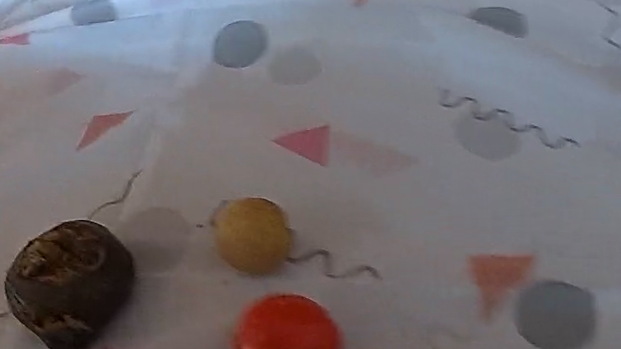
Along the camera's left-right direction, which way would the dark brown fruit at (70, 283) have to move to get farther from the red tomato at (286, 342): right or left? left
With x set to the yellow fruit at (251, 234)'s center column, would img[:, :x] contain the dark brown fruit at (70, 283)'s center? yes
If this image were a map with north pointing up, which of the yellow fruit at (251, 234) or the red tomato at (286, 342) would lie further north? the yellow fruit
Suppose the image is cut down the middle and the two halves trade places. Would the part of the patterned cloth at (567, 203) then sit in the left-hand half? yes
